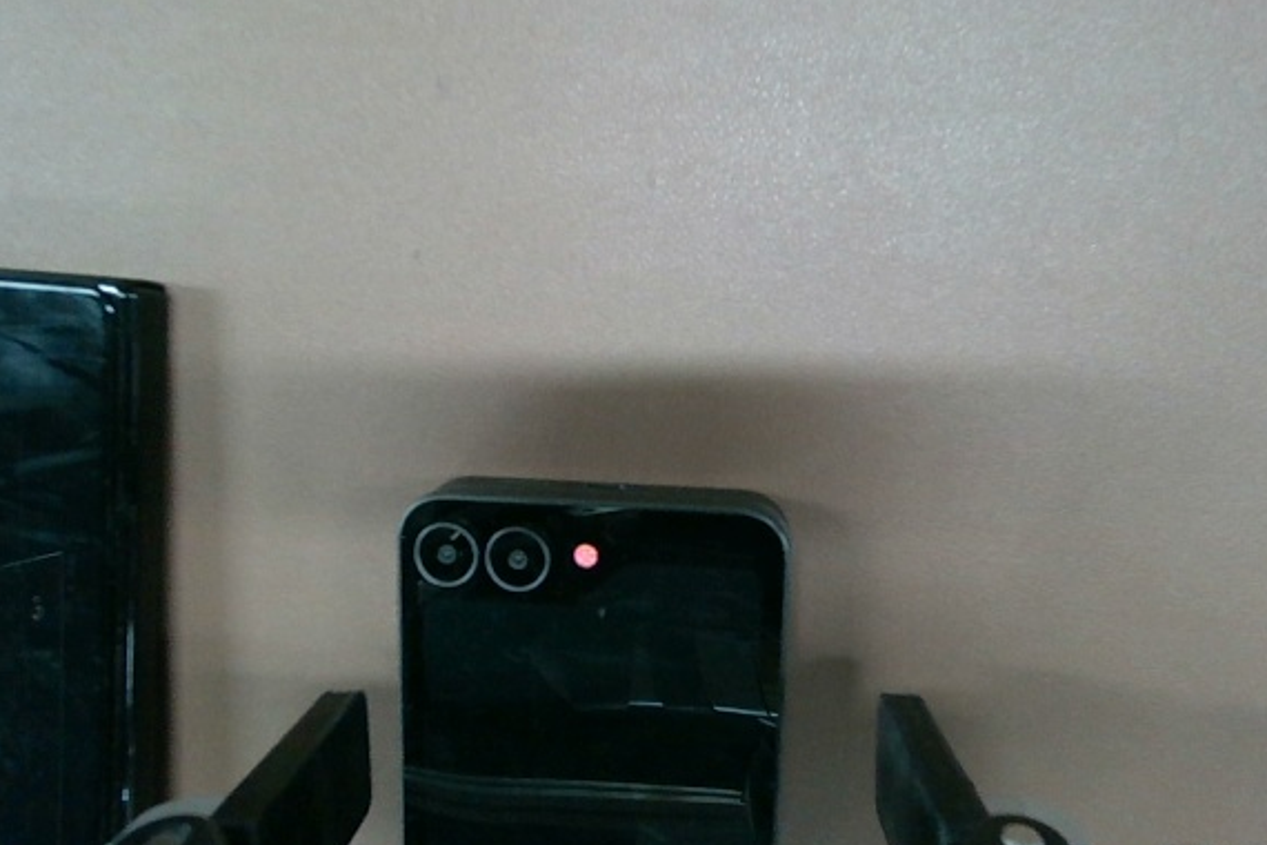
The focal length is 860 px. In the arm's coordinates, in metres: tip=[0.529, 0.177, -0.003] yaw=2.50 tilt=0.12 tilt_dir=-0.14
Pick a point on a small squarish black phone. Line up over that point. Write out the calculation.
Small squarish black phone: at (592, 723)
Spot straight below the gripper: (624, 713)
Error right in the image ≈ -0.005 m
Error up in the image ≈ 0.003 m
Image right, in the arm's axes = (cos(yaw), sin(yaw)) = (cos(2.50), sin(2.50)) = (-0.801, 0.598)
Image up, in the arm's axes = (-sin(yaw), cos(yaw)) = (-0.598, -0.801)
Move = error right · image right + error up · image up = -0.005 · (-0.801, 0.598) + 0.003 · (-0.598, -0.801) = (0.002, -0.005) m
New position = tip + move = (0.529, 0.177) + (0.002, -0.005) = (0.531, 0.172) m
Distance to move = √(0.002² + (-0.005)²) = 0.005 m
Lined up before the move (within 0.02 m)? 0.005 < 0.02, so yes
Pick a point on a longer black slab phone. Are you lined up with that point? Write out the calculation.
Longer black slab phone: at (38, 581)
Spot straight below the gripper: (624, 713)
Error right in the image ≈ -0.115 m
Error up in the image ≈ 0.025 m
Image right, in the arm's axes = (cos(yaw), sin(yaw)) = (cos(2.50), sin(2.50)) = (-0.801, 0.598)
Image up, in the arm's axes = (-sin(yaw), cos(yaw)) = (-0.598, -0.801)
Move = error right · image right + error up · image up = -0.115 · (-0.801, 0.598) + 0.025 · (-0.598, -0.801) = (0.077, -0.089) m
New position = tip + move = (0.529, 0.177) + (0.077, -0.089) = (0.606, 0.088) m
Distance to move = √(0.077² + (-0.089)²) = 0.118 m
Lined up (within 0.02 m)? 0.118 ≥ 0.02, so no
